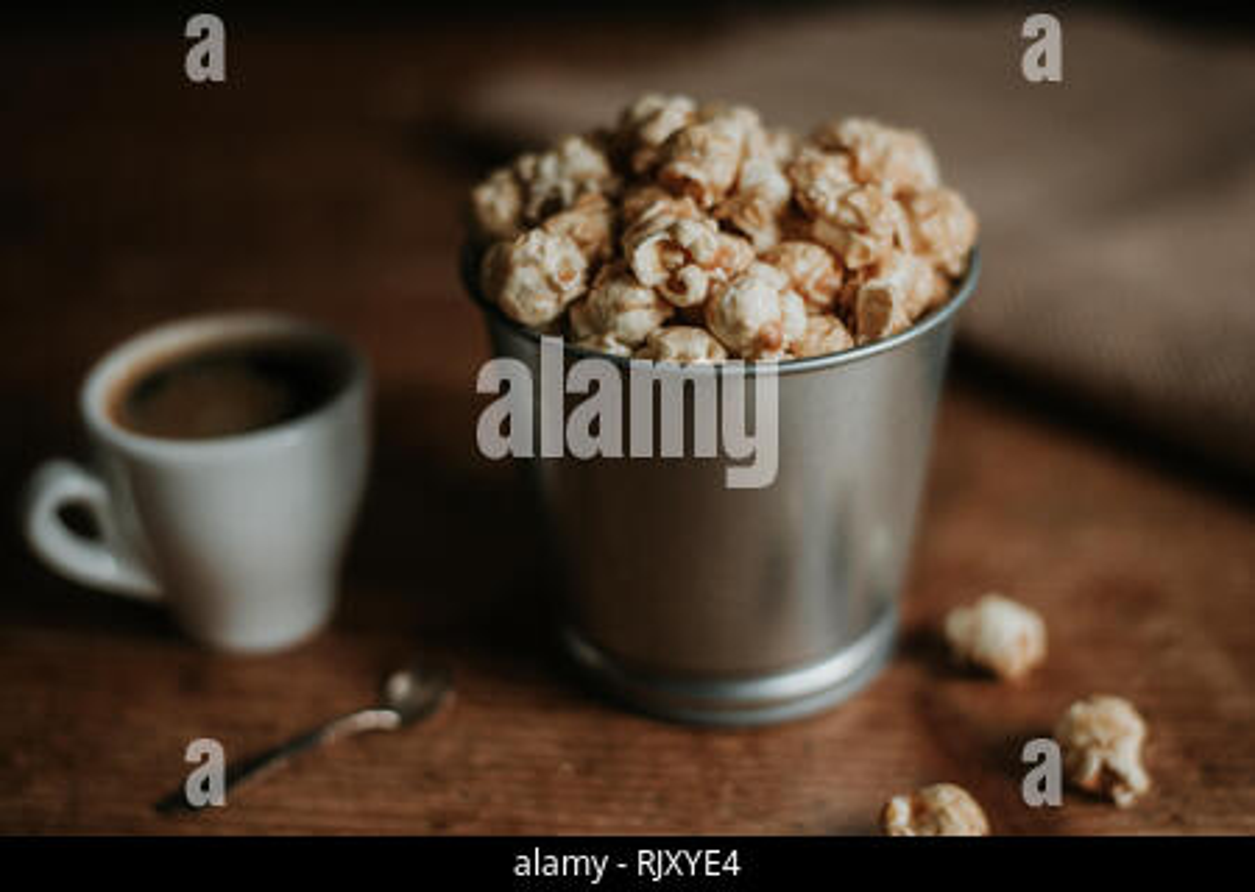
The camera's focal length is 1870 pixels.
How long is the caramel popcorn at pixel (723, 235) from one end to the other? Use a full sentence.
=> Tip to tip, the caramel popcorn at pixel (723, 235) measures about 110 mm.
width of the white espresso cup at pixel (213, 494)? Use a full sentence.
=> The true width of the white espresso cup at pixel (213, 494) is 83 mm.
Does a 80 mm opening suffice to grasp the metal bucket at pixel (751, 550) across its width? (yes/no)
=> no
What distance separates the caramel popcorn at pixel (723, 235) from the metal bucket at pixel (751, 550)? Use a full sentence.
=> As the crow flies, the caramel popcorn at pixel (723, 235) to the metal bucket at pixel (751, 550) is 72 mm.
If I'm looking through this camera, how far away is the small metal spoon at pixel (386, 714)? Use a full sentence.
=> Looking through the camera, the small metal spoon at pixel (386, 714) is about 449 mm away.
